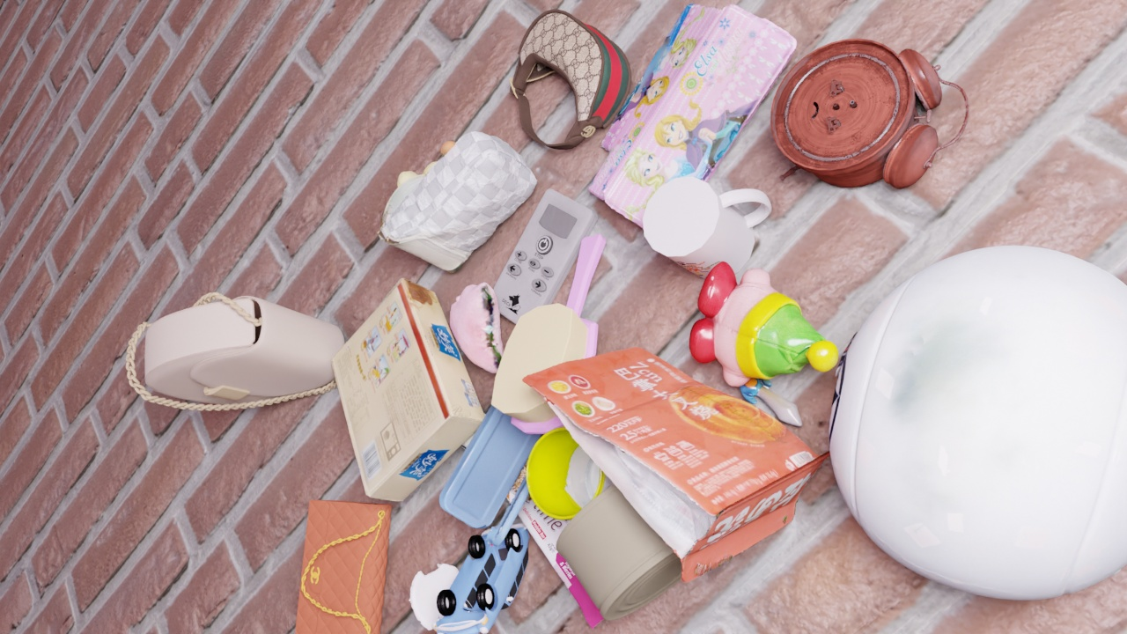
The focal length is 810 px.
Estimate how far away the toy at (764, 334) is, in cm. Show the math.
Edges: (710, 270), (833, 368)
True size ~ 13.7 cm
Apparent size = sqrt((833 - 710)**2 + (368 - 270)**2) = 157 px
Distance = focal length * true size / apparent size = 810 * 13.7 / 157 = 70.7 cm
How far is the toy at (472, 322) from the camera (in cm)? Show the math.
Edges: (481, 282), (489, 373)
True size ~ 10.2 cm
Apparent size = sqrt((489 - 481)**2 + (373 - 282)**2) = 91 px
Distance = focal length * true size / apparent size = 810 * 10.2 / 91 = 90.8 cm
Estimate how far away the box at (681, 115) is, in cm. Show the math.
Edges: (753, 14), (624, 217)
True size ~ 24.5 cm
Apparent size = sqrt((753 - 624)**2 + (217 - 14)**2) = 241 px
Distance = focal length * true size / apparent size = 810 * 24.5 / 241 = 82.3 cm
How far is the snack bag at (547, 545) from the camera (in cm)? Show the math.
Edges: (526, 503), (603, 620)
True size ~ 14.1 cm
Apparent size = sqrt((603 - 526)**2 + (620 - 503)**2) = 140 px
Distance = focal length * true size / apparent size = 810 * 14.1 / 140 = 81.6 cm
